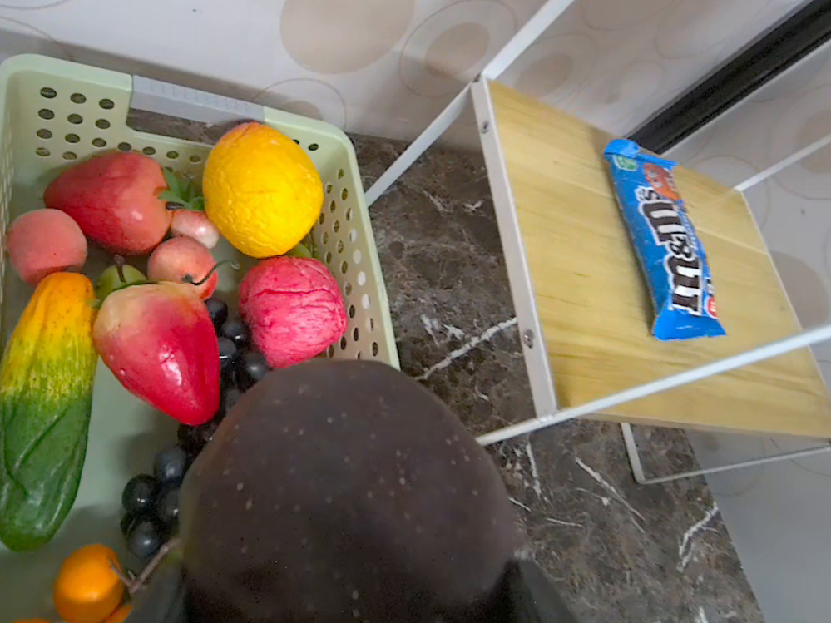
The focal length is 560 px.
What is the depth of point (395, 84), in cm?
50.1
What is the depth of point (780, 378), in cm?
38.2
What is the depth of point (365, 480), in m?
0.082
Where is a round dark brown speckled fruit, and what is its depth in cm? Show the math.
Location: (345, 501)
Edges: (184, 561), (515, 545)
Size in pixels = sqrt((515 - 184)^2 + (561 - 545)^2) = 331 px
Real size ≈ 5.2 cm
Depth = focal length * real size / size in pixels = 560 * 5.2 / 331 = 8.8 cm
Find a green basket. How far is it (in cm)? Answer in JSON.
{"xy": [62, 102], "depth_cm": 31.1}
